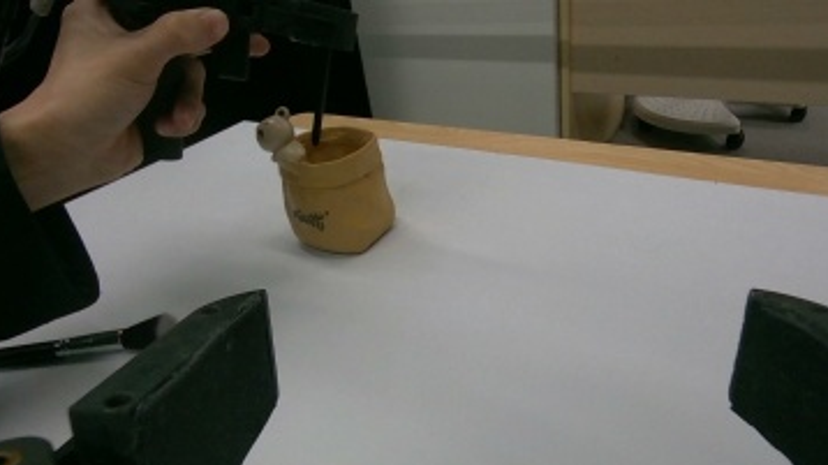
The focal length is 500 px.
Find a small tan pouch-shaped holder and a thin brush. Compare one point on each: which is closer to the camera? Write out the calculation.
Small tan pouch-shaped holder: pixel (341, 209), depth ≈ 36.2 cm
Thin brush: pixel (54, 352), depth ≈ 32.5 cm
Depths: 32.5 < 36.2
Closer to the camera: thin brush
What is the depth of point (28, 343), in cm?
34.8
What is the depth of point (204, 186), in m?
0.537
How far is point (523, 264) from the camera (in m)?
0.349
